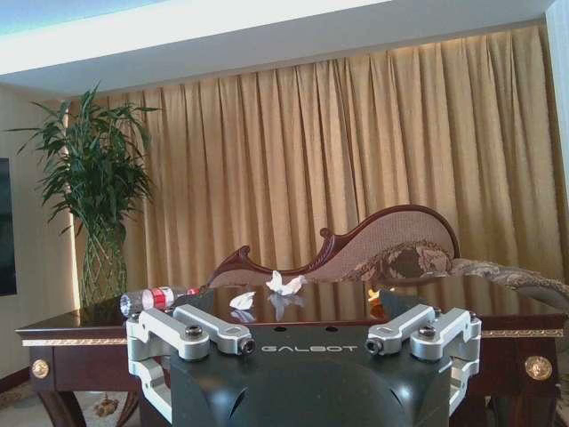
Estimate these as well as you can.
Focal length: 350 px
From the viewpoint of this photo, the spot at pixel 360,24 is 7.5 feet away.
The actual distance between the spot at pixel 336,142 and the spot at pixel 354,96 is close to 1.4 feet.
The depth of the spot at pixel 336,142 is 9.3 feet.
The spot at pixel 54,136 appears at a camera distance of 8.5 feet.
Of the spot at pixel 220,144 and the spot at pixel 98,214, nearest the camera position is the spot at pixel 98,214.
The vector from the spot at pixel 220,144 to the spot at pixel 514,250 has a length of 8.2 feet.
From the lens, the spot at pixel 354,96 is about 9.5 feet away.
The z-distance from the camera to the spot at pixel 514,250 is 8.4 feet.
